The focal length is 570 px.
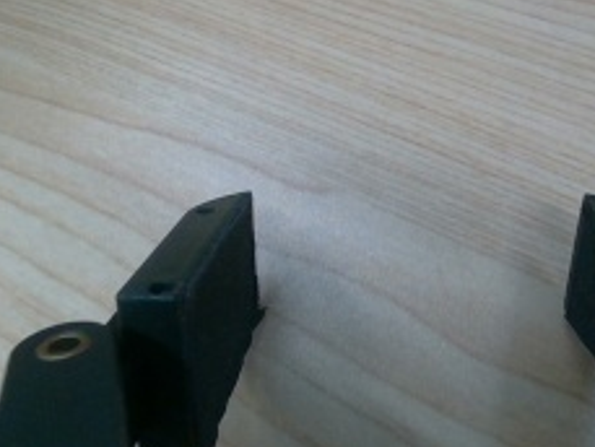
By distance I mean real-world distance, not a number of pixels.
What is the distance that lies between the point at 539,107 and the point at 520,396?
67mm

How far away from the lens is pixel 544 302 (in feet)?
0.348

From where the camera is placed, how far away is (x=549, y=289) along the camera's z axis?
107 mm

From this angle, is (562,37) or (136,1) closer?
(562,37)

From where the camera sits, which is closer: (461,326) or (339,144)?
(461,326)

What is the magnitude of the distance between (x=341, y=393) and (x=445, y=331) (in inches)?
0.90

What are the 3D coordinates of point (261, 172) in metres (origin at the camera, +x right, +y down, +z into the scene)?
(-0.008, -0.011, 0.127)

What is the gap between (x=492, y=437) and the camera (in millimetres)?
96

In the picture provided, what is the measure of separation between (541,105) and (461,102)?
1.9cm

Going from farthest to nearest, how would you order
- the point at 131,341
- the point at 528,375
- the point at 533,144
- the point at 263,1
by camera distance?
the point at 263,1 > the point at 533,144 > the point at 528,375 > the point at 131,341

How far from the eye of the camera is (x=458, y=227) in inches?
4.55

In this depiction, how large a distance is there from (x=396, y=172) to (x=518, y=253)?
0.031 meters

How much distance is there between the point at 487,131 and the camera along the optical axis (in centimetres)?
12.6

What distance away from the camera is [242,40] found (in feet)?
0.482

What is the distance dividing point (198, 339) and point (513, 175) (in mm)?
81

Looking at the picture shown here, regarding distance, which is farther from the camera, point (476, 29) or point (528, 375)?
point (476, 29)

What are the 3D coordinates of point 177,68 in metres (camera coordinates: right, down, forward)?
(-0.029, -0.039, 0.144)

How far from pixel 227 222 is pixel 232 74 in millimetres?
69

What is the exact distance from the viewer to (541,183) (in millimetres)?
118

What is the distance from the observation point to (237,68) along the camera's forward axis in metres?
0.142

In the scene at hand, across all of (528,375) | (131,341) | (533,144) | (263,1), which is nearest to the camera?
(131,341)

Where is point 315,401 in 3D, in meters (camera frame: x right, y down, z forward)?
(0.004, 0.032, 0.103)

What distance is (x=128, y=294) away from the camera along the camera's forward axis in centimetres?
6.7
